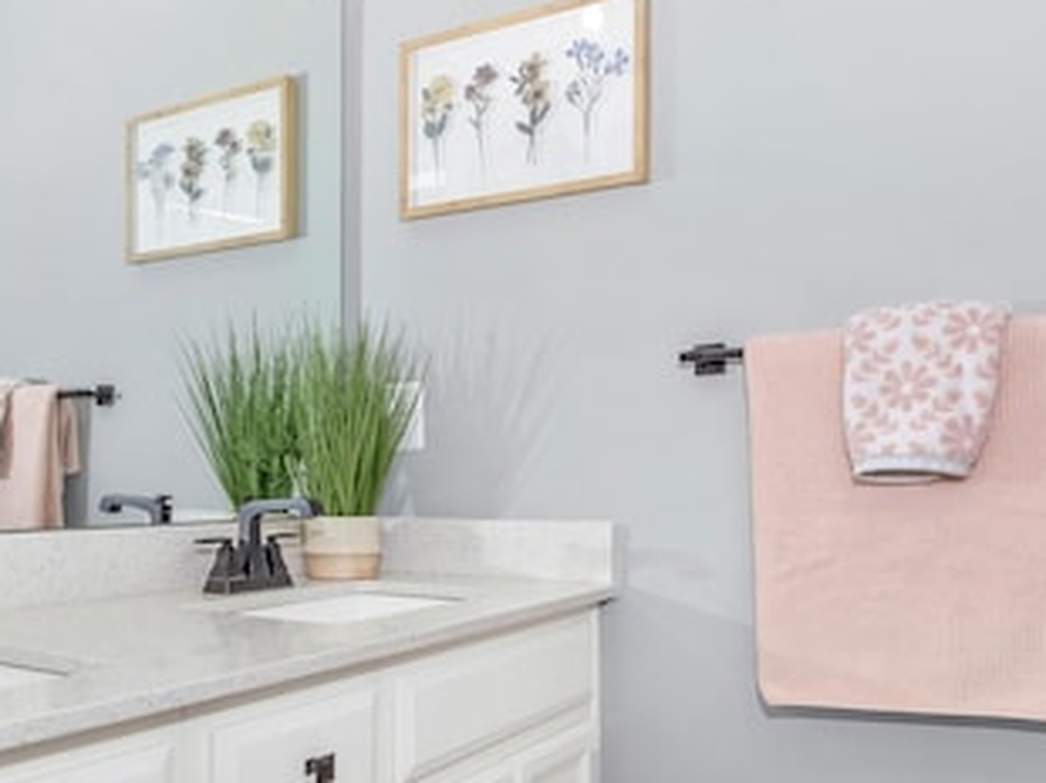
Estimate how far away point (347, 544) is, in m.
1.821
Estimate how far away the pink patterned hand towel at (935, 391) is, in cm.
140.2
